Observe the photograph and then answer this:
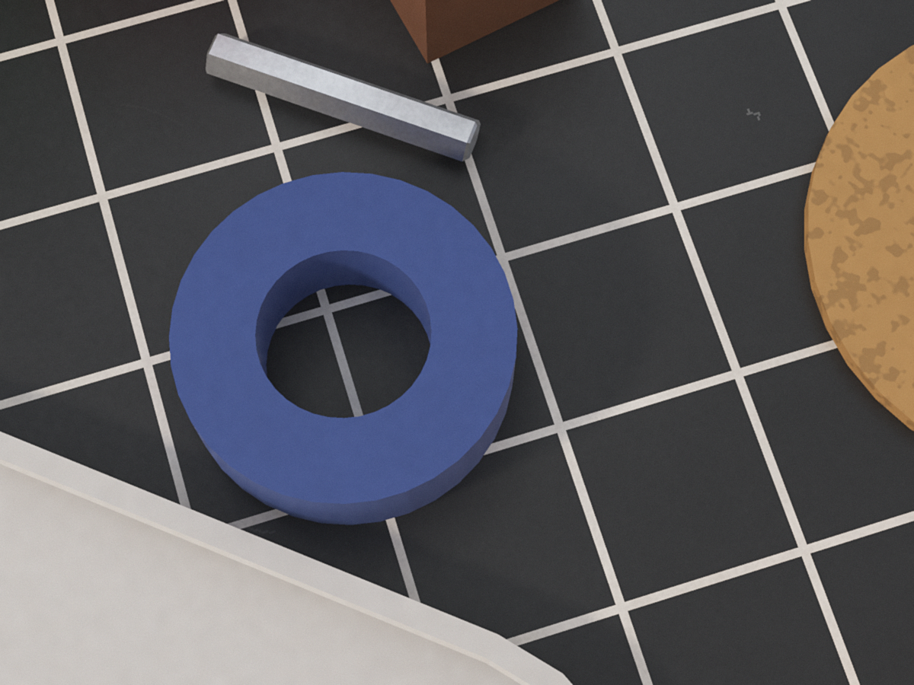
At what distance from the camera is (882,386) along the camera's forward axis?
318 mm

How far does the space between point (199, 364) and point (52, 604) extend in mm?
52

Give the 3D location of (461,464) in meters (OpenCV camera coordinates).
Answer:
(0.001, 0.022, 0.304)

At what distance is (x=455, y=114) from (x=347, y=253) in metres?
0.040

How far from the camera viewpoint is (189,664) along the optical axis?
0.303 metres

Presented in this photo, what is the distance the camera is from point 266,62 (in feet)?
1.094

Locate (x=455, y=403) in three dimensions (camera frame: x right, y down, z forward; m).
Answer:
(0.000, 0.011, 0.301)

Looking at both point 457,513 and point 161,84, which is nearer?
point 457,513

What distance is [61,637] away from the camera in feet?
0.999

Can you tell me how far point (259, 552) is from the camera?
0.302m

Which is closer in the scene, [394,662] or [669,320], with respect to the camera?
[394,662]

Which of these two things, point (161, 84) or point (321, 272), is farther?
point (161, 84)

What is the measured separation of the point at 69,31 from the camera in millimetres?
344

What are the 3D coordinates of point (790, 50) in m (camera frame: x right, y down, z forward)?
(0.068, -0.060, 0.344)

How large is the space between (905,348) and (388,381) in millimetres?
99

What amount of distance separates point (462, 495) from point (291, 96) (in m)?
0.087

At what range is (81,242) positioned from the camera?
1.085 ft

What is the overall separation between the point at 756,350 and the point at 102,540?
12.9cm

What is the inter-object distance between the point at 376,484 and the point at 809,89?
123mm

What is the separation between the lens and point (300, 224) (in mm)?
312

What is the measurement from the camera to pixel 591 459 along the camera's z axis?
0.318m
